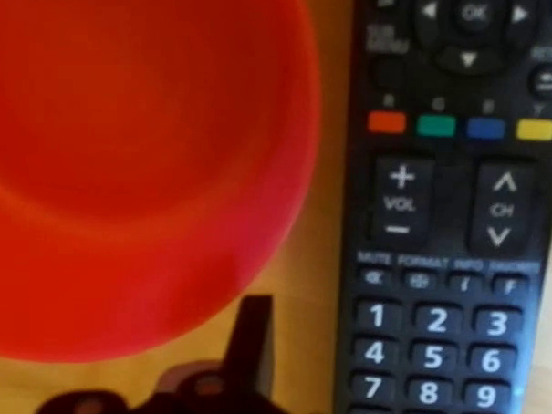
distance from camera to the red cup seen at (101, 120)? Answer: 7.0 inches
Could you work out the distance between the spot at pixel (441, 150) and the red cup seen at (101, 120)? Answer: 3.4 inches
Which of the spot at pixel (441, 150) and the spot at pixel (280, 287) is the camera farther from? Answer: The spot at pixel (280, 287)
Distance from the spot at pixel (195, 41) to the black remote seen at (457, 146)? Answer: 2.7 inches
